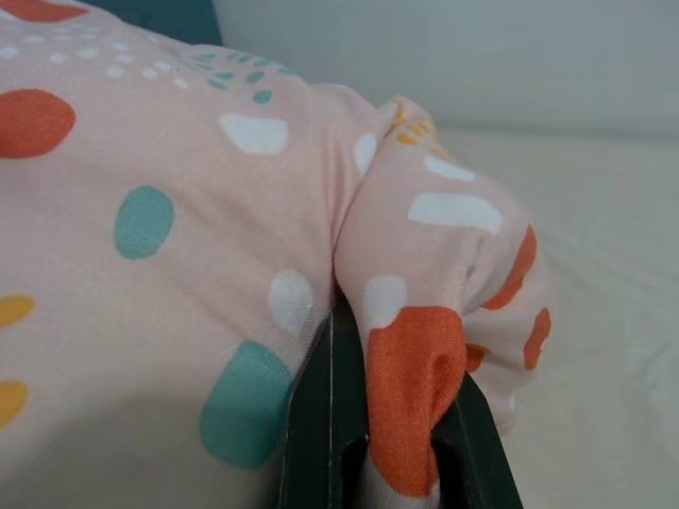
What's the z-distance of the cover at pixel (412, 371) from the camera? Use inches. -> 2.6in
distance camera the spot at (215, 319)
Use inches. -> 3.2in
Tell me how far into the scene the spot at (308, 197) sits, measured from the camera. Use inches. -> 4.1in
